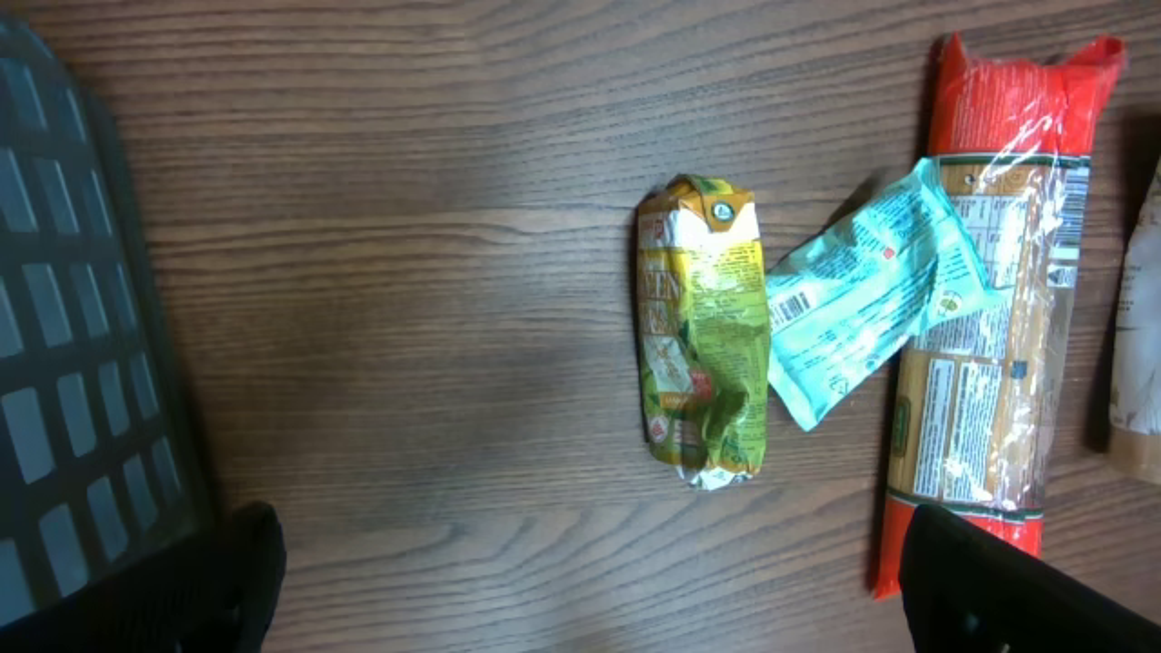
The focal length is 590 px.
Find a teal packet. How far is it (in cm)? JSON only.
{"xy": [884, 278], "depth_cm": 29.1}
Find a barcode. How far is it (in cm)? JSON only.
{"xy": [1065, 251], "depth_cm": 29.1}
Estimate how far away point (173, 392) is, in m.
0.267
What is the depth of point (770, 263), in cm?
31.5
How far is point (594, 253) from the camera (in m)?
0.302
